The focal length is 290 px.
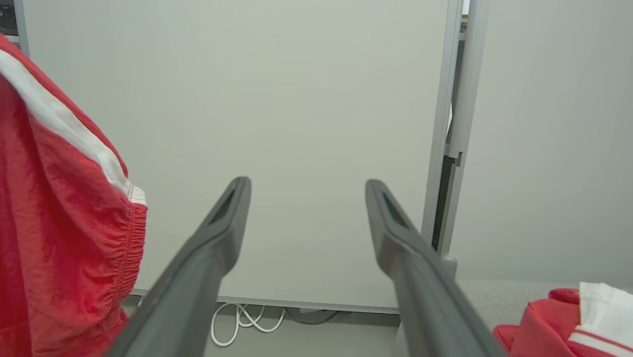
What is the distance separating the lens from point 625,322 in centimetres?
22.4

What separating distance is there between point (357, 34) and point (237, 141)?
354 mm

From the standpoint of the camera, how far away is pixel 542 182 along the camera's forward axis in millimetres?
659

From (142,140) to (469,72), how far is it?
760 millimetres

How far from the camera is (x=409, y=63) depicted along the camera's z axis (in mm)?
608

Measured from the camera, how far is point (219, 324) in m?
0.802

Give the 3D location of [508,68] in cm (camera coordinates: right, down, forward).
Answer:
(39.8, -22.9, 59.7)

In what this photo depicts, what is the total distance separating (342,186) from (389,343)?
0.435 m

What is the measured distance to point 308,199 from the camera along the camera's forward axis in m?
0.707

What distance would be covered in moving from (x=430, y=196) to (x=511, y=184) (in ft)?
0.603

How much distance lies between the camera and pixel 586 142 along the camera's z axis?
626 mm

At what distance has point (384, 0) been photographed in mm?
576

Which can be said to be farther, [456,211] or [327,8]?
[456,211]

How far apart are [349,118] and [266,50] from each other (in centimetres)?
23.2

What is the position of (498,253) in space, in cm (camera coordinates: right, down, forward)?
(44.6, 18.4, 71.6)

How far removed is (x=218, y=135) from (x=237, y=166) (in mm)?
85

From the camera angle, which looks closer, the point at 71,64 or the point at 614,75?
the point at 614,75

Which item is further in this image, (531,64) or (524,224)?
(524,224)

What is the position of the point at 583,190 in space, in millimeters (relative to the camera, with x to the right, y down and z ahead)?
(613, 28, 657)

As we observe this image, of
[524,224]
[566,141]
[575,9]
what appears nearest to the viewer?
[575,9]

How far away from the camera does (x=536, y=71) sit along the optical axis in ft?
1.948

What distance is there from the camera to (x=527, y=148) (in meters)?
0.640

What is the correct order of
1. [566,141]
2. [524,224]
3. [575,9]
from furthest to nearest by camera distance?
[524,224], [566,141], [575,9]
